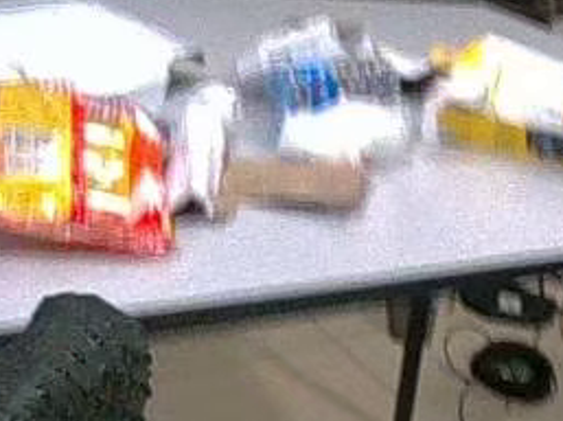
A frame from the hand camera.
### How far away does the spot at pixel (450, 60) sit from the point where this was shot in centimetres?
The camera depth at the spot at pixel (450, 60) is 63.7 centimetres.

### Could you check which is nearer to the camera, the spot at pixel (437, 158) or the spot at pixel (358, 290)?
Between the spot at pixel (437, 158) and the spot at pixel (358, 290), the one closer to the camera is the spot at pixel (358, 290).

### How do the spot at pixel (196, 189) and the spot at pixel (47, 330) compare, which is closer to the camera?
Of the spot at pixel (47, 330) and the spot at pixel (196, 189), the one nearer the lens is the spot at pixel (47, 330).

### What is the depth value of the spot at pixel (272, 82) in centimetres?
The spot at pixel (272, 82) lies at roughly 59.8 centimetres from the camera.

